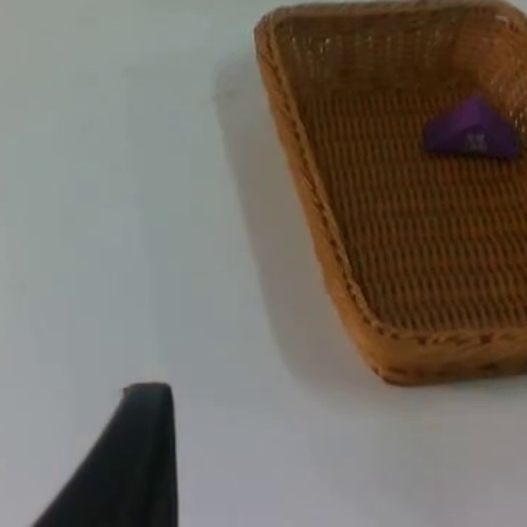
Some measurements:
The physical length of the block comes to roughly 58 mm.
The basket appears at a camera distance of 518 mm.
The camera's distance to the block comes out to 588 mm.
The estimated width of the block is 40 mm.
